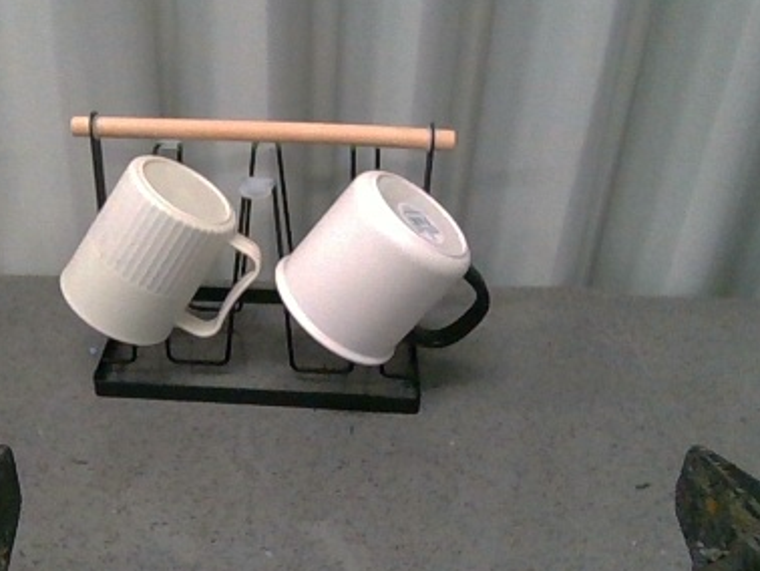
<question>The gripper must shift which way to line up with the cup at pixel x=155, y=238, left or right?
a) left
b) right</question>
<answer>a)</answer>
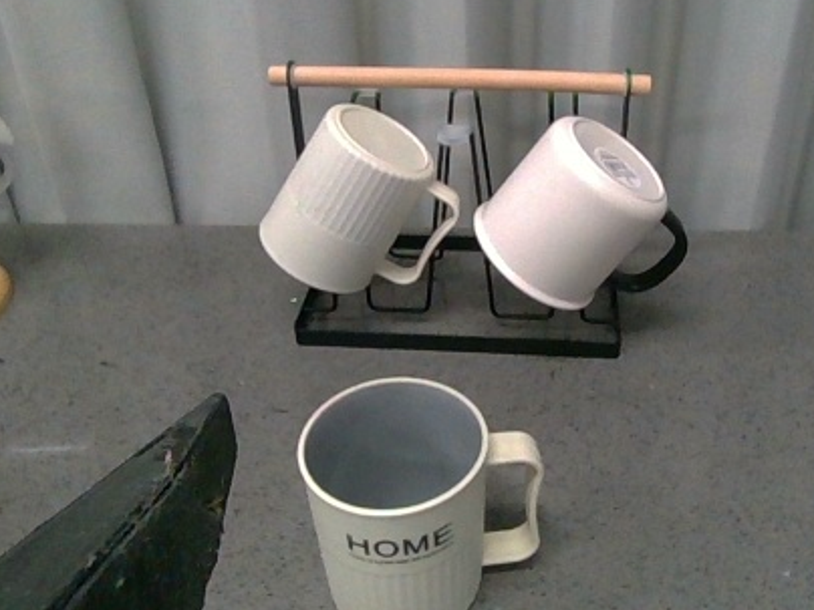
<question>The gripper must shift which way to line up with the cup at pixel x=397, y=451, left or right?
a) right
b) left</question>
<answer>b)</answer>
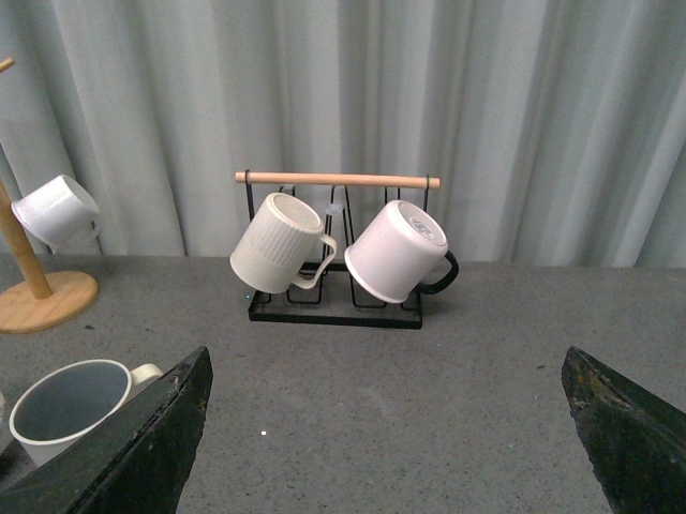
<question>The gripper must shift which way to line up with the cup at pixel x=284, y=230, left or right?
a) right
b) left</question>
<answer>b)</answer>
